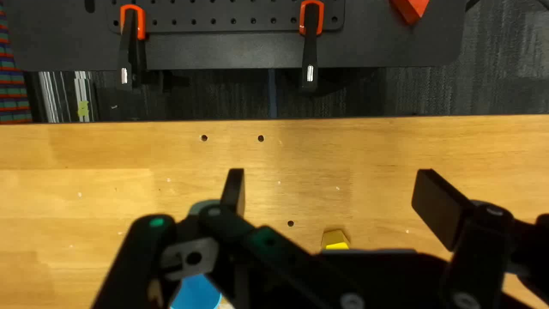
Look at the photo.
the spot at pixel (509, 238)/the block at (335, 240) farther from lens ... The block at (335, 240).
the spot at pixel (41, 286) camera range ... 20.2 inches.
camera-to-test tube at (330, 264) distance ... Not in the image.
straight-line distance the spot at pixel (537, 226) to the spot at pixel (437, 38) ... 14.0 inches.
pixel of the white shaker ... No white shaker visible.
